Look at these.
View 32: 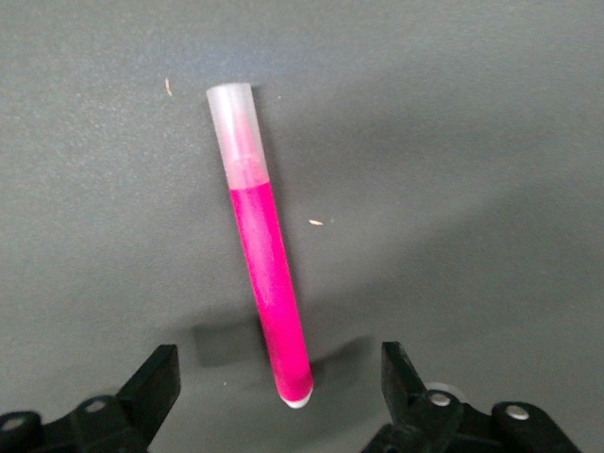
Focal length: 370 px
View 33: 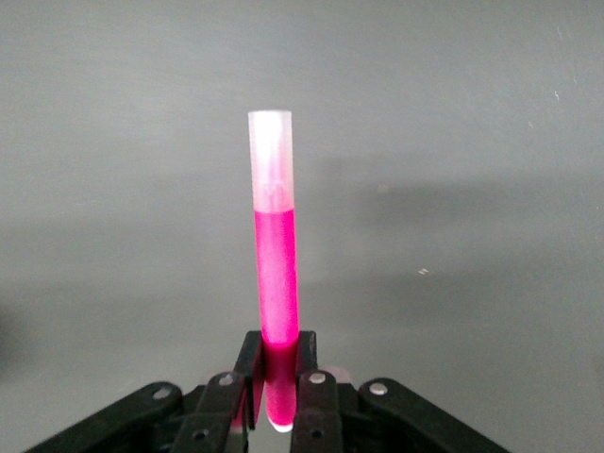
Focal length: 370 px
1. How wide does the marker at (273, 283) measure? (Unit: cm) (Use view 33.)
About 1.6 cm
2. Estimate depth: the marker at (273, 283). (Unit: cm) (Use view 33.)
About 13.8 cm
